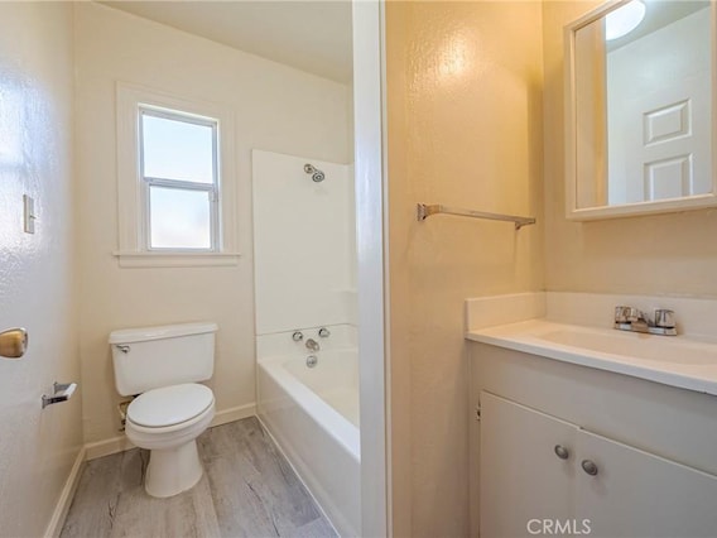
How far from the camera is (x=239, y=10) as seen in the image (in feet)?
6.27

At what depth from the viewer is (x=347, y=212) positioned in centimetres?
262

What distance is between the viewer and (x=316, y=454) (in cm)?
146

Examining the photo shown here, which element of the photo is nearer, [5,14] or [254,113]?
[5,14]

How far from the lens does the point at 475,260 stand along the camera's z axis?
113cm

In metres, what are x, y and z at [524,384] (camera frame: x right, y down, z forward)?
(0.50, 0.35, 0.96)

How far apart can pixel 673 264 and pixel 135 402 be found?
7.56 ft

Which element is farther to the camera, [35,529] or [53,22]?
[53,22]

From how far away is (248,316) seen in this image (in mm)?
2293

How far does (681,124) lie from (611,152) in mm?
191

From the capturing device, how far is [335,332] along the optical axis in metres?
2.58

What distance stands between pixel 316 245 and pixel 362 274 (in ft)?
5.06

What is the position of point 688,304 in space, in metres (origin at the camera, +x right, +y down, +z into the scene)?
(1.05, 0.11, 0.98)

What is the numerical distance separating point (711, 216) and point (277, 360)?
227cm

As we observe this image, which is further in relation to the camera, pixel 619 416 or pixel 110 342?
pixel 110 342

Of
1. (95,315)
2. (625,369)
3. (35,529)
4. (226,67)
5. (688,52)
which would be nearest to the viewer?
(625,369)

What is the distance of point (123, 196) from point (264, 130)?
978 mm

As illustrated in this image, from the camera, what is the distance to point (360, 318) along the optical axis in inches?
40.6

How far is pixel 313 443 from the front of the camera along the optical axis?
1.48 meters

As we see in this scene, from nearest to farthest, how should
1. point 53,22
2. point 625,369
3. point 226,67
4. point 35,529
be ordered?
point 625,369 → point 35,529 → point 53,22 → point 226,67

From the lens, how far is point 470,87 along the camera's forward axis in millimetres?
1091

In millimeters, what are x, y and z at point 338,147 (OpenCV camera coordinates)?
(-151, -989, 2637)

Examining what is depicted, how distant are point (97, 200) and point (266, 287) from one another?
41.6 inches
